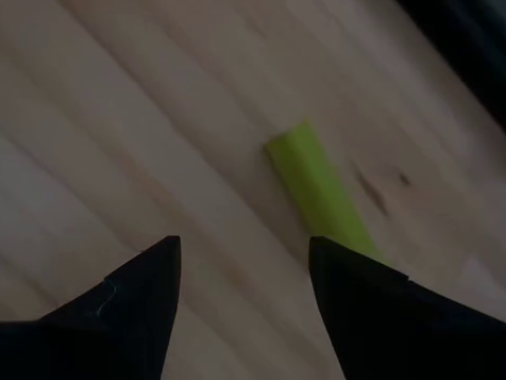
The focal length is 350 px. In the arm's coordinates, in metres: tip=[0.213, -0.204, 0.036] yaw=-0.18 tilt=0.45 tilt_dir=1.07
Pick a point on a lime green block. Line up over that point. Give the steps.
Lime green block: at (307, 171)
Spot straight below the gripper: (220, 237)
Offset right in the image ≈ 0.035 m
Offset up in the image ≈ 0.029 m
Image right, in the arm's axes = (cos(yaw), sin(yaw)) = (cos(-0.18), sin(-0.18)) = (0.984, -0.179)
Image up, in the arm's axes = (-sin(yaw), cos(yaw)) = (0.179, 0.984)
Move = offset right × image right + offset up × image up = 0.035 × (0.984, -0.179) + 0.029 × (0.179, 0.984) = (0.040, 0.022) m
New position = tip + move = (0.213, -0.204) + (0.040, 0.022) = (0.253, -0.182) m
Distance to move = √(0.040² + 0.022²) = 0.046 m
Lined up before the move (within 0.02 m)? 0.046 ≥ 0.02, so no
